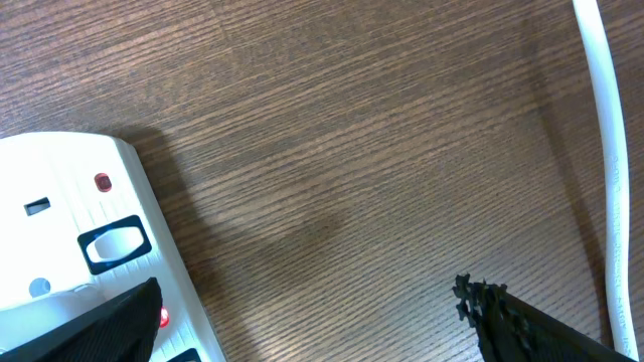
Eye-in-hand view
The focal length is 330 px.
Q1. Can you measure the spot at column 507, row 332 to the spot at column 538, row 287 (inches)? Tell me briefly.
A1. Around 3.7 inches.

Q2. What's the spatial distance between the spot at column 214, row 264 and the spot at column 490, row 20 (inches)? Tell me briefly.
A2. About 7.0 inches apart.

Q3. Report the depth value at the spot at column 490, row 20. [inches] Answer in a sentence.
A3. It's 6.4 inches away.

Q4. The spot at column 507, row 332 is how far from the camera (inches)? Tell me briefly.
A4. 3.1 inches from the camera.

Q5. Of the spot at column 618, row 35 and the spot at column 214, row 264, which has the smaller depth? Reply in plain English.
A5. The spot at column 214, row 264, by the look of it.

